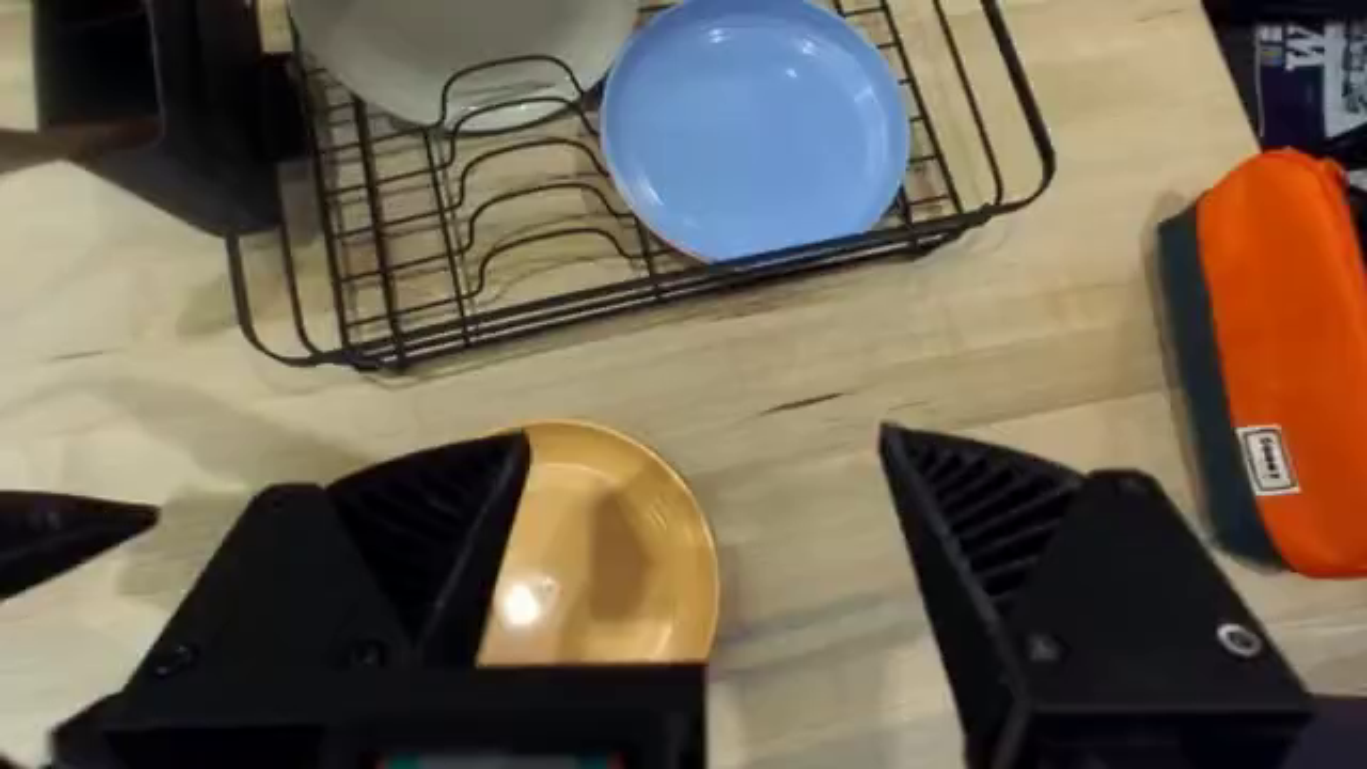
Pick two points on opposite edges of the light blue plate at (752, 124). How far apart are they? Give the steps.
Actual span: about 18.0 cm
Edge pixels: (599, 131), (908, 131)
Apparent span = 908 - 599 = 309 px
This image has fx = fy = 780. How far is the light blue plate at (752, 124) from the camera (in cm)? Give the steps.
Depth = focal length * actual span / apparent span = 780 * 18.0 / 309 = 45.4 cm
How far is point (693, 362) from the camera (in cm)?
45.9
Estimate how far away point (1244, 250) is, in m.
0.435
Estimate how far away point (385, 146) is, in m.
0.475
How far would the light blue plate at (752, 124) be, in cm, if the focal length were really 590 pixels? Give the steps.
Depth = focal length * actual span / apparent span = 590 * 18.0 / 309 = 34.4 cm
